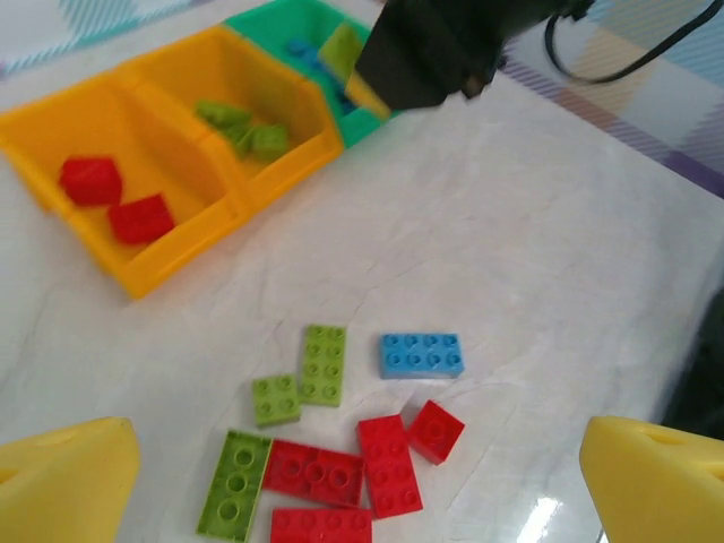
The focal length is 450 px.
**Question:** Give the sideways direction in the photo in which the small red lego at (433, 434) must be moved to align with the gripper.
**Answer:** Left

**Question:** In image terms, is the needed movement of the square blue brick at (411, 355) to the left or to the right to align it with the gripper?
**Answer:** Left

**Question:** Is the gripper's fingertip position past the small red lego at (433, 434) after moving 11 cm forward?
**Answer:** No

